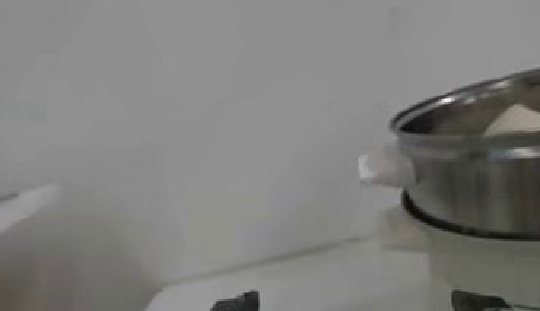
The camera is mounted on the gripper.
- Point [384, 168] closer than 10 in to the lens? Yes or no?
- no
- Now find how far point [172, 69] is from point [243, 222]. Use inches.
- about 9.9 in
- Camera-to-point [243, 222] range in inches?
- about 30.1 in
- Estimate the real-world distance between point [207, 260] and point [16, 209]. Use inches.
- about 11.4 in
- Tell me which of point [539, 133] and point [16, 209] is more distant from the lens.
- point [16, 209]
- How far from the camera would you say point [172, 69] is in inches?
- about 28.7 in
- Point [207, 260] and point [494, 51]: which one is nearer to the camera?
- point [494, 51]
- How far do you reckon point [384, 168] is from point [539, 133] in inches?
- about 5.3 in
